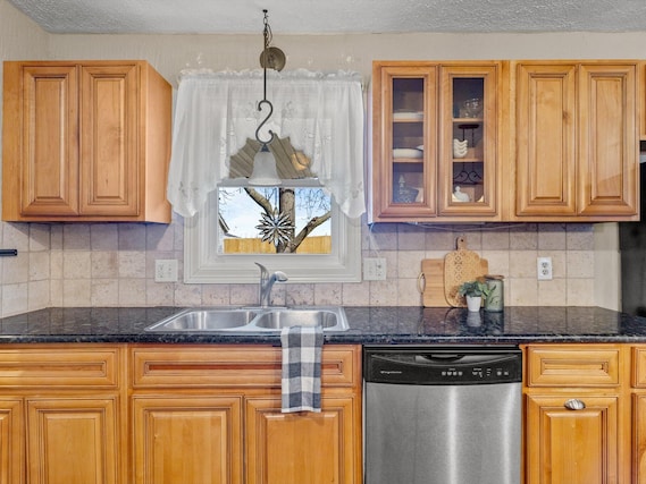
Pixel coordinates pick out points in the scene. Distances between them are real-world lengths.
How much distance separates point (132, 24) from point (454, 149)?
1755 mm

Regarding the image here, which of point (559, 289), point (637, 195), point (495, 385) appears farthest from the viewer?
point (559, 289)

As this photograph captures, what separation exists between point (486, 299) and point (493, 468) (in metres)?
0.79

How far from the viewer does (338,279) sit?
232 cm

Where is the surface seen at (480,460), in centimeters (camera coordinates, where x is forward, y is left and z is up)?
(159, -58, -81)

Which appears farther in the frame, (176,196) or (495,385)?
(176,196)

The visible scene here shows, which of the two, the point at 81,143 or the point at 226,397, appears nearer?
the point at 226,397

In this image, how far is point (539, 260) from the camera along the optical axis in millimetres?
2313

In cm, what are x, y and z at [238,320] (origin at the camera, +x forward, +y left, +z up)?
(224, 43, -41)

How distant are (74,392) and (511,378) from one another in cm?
167

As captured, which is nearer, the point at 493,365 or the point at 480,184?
the point at 493,365

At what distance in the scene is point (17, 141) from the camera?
78.9 inches

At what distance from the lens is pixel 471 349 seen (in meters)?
1.64

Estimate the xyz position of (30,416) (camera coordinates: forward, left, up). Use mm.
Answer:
(1659, 1119, -668)

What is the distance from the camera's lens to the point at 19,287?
2119 millimetres

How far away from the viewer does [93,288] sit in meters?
2.33

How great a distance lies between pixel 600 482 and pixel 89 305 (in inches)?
97.7

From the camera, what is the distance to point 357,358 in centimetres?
167

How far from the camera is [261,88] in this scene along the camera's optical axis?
87.2 inches

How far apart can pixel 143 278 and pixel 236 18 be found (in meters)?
1.43

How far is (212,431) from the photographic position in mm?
1656

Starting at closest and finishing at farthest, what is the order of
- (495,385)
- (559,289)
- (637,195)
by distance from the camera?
(495,385) → (637,195) → (559,289)

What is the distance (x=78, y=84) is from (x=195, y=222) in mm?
833
